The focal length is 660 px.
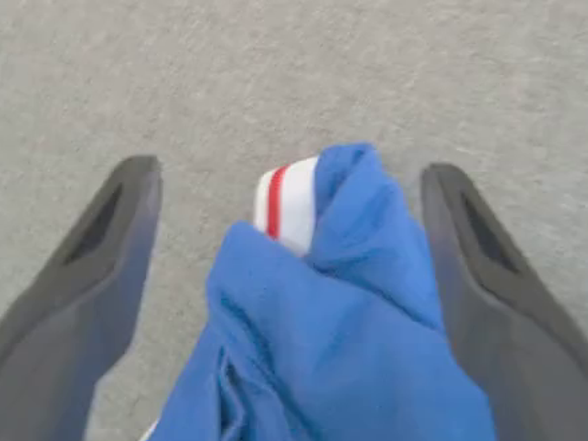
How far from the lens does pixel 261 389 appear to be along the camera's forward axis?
173 millimetres

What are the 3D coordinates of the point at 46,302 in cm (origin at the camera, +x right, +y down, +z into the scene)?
(-2.9, 0.9, 7.8)

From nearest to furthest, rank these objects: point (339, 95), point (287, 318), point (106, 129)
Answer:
point (287, 318), point (339, 95), point (106, 129)

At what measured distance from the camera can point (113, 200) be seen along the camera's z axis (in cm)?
9.6

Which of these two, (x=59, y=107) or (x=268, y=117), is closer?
(x=268, y=117)

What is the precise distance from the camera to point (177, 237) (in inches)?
9.07

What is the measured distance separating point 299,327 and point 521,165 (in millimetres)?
81

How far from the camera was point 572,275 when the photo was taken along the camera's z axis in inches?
7.31

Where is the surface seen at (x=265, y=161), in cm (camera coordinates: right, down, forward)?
(-0.9, -2.0, 22.5)

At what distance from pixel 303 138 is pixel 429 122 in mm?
42

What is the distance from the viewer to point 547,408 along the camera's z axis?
0.072 m

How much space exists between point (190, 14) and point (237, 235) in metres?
0.111

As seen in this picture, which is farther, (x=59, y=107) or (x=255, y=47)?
(x=59, y=107)

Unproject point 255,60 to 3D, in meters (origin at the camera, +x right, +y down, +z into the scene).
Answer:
(-0.014, -0.058, 0.237)

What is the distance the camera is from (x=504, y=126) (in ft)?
0.659

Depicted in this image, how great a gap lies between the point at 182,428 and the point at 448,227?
0.118m

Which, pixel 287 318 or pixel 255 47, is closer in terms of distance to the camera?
pixel 287 318

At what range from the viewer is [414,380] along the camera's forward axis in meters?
0.164

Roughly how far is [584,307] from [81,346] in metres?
0.147

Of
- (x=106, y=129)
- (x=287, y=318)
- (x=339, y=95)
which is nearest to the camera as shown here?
(x=287, y=318)

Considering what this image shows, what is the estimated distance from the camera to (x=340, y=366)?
17.0cm

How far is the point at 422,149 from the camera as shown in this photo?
0.679ft
